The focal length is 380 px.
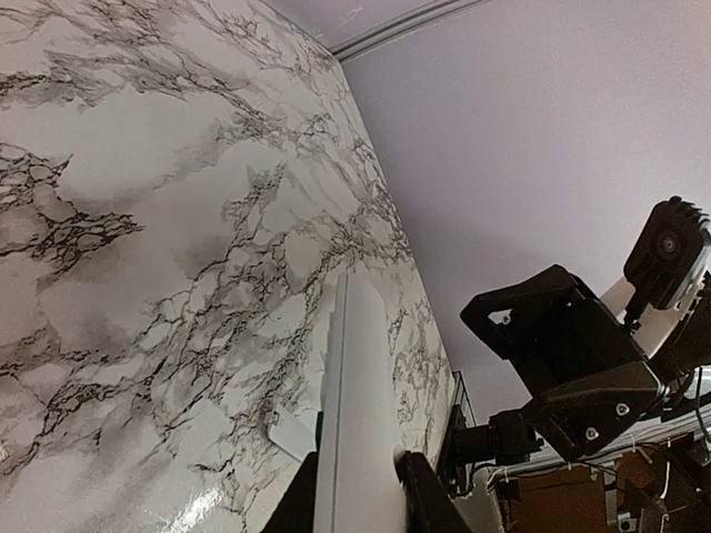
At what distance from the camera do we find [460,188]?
2.253 ft

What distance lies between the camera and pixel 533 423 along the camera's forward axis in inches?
5.51

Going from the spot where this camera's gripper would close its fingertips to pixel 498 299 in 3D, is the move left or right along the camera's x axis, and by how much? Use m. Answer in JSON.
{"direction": "right", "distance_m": 0.064}

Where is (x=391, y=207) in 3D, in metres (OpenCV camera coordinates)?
(0.052, -0.122, 0.669)

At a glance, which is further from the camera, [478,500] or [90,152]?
[478,500]

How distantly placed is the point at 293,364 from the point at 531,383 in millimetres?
170

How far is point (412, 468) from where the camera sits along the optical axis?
0.08 meters

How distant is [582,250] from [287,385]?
0.61 meters

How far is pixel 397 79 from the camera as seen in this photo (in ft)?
2.27

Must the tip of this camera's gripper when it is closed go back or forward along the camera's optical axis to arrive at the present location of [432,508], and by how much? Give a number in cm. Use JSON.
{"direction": "back", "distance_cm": 2.9}

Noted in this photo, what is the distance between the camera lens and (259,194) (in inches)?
11.87

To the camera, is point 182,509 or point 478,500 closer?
point 182,509

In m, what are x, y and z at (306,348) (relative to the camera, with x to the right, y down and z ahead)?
(-0.046, 0.060, 0.298)

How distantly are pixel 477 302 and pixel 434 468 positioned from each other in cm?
41.4

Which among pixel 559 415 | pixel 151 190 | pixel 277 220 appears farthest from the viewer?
pixel 277 220

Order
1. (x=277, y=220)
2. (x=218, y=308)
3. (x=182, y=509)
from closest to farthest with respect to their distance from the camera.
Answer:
(x=182, y=509) < (x=218, y=308) < (x=277, y=220)

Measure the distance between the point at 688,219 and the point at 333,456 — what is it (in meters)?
0.18

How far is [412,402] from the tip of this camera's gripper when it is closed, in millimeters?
406

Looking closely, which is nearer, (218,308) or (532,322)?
(532,322)

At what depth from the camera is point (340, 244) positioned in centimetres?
42.2

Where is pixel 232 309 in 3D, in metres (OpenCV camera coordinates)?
(-0.085, 0.023, 0.237)

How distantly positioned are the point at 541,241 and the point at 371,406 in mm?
664

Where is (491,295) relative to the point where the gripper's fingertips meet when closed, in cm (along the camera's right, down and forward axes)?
(6.0, -4.3, 7.9)

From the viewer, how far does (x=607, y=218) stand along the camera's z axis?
23.59 inches

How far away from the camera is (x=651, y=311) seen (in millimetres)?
169

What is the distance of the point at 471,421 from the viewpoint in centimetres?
74.0

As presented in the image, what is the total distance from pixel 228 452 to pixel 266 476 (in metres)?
0.04
